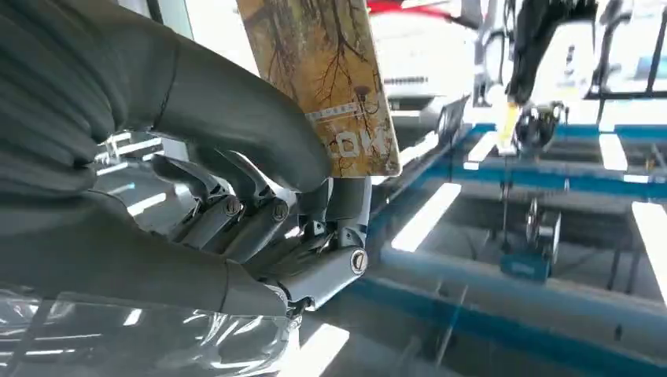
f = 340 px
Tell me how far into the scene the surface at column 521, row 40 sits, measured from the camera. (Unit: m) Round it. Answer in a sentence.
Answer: The distance between the lens and the surface at column 521, row 40 is 1.64 m.
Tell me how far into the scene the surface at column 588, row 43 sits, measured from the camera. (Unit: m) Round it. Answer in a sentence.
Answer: The distance between the lens and the surface at column 588, row 43 is 1.52 m.
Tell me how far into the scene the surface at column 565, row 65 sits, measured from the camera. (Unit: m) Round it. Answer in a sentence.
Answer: The distance between the lens and the surface at column 565, row 65 is 1.57 m.
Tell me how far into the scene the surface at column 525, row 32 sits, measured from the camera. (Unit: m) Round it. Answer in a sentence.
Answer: The distance between the lens and the surface at column 525, row 32 is 1.62 m.
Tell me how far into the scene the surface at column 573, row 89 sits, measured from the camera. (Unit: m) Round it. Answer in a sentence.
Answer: The distance between the lens and the surface at column 573, row 89 is 1.61 m.
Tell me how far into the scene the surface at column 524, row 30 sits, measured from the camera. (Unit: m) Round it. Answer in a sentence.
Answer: The distance between the lens and the surface at column 524, row 30 is 1.62 m.
